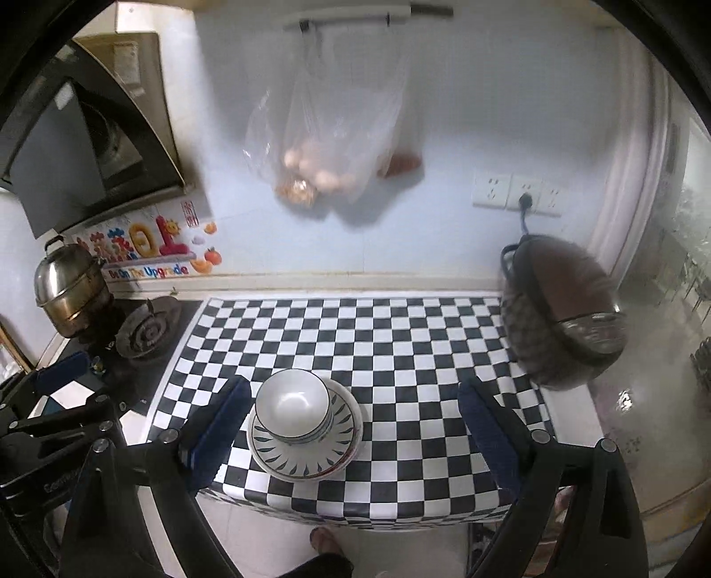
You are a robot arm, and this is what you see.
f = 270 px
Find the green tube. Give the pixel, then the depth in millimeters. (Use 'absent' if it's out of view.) absent
Looking at this photo, what's the depth of pixel x=196, y=214, in millimeters? Maybe 646 mm.
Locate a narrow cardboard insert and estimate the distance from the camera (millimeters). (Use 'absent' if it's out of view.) absent
Guess how far pixel x=358, y=180 is from the lens. (in millimeters) 493 mm, roughly.
